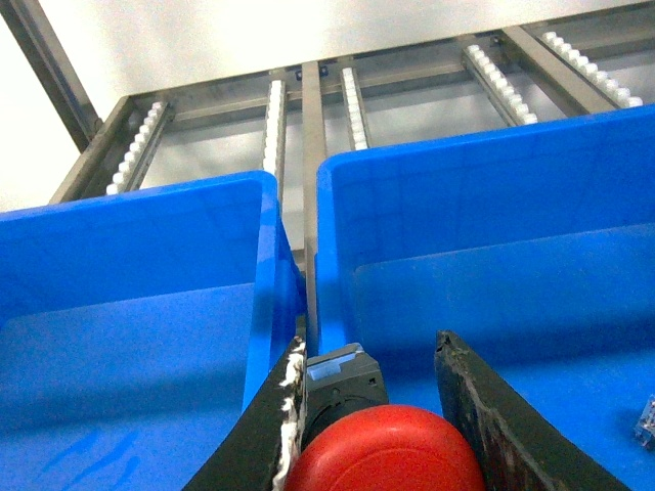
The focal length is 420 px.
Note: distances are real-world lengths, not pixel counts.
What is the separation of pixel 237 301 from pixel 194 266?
6.4 centimetres

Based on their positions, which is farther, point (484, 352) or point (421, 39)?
point (421, 39)

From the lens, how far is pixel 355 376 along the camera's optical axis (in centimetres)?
9.9

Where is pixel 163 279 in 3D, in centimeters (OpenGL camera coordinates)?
(-20.8, -3.0, -49.5)

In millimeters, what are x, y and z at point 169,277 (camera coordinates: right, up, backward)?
(-200, -27, -492)

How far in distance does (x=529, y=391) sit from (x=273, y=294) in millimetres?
258

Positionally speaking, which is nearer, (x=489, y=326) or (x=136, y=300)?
(x=489, y=326)

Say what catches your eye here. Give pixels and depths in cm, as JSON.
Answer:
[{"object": "blue box", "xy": [491, 195], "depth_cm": 43.4}, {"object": "red button", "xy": [384, 450], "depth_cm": 6.6}]

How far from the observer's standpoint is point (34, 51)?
753 millimetres

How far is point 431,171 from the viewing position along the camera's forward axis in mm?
406

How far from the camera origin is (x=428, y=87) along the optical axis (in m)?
0.962

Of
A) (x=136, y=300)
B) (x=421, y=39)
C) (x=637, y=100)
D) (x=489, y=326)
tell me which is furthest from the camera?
(x=421, y=39)

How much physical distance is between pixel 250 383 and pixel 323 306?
69mm

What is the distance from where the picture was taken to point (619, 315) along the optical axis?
41.8 centimetres

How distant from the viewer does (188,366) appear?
1.473 ft

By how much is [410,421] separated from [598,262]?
1.571ft

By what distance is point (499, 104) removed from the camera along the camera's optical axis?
79.2 centimetres

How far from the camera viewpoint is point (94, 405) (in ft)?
1.436
